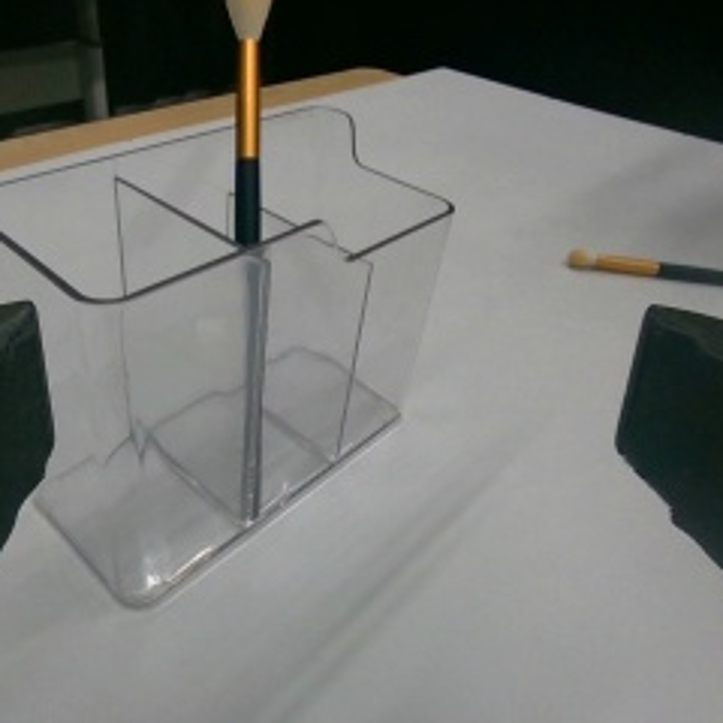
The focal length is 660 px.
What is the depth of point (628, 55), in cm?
91.9
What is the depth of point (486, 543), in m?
0.207
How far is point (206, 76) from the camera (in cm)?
254.3
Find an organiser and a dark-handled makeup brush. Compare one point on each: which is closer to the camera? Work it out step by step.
Organiser: at (230, 350), depth ≈ 15.0 cm
Dark-handled makeup brush: at (582, 260), depth ≈ 35.6 cm
Comparison: 15.0 < 35.6
Closer to the camera: organiser
